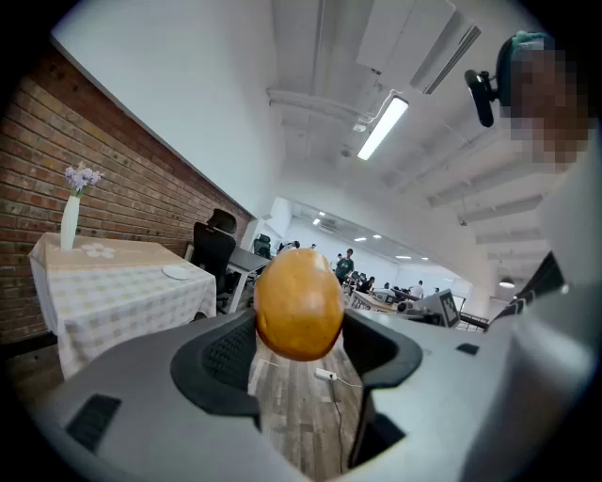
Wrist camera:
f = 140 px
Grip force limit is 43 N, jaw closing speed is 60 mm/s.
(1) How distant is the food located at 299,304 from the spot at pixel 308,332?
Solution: 0.02 metres.
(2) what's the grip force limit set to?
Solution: 43 N
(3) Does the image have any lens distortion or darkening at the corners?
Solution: Yes, it has a wide fisheye look with dark corners.
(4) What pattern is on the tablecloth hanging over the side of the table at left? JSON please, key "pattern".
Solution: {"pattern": "checkered"}
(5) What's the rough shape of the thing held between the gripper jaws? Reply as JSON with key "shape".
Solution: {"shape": "rounded oval"}
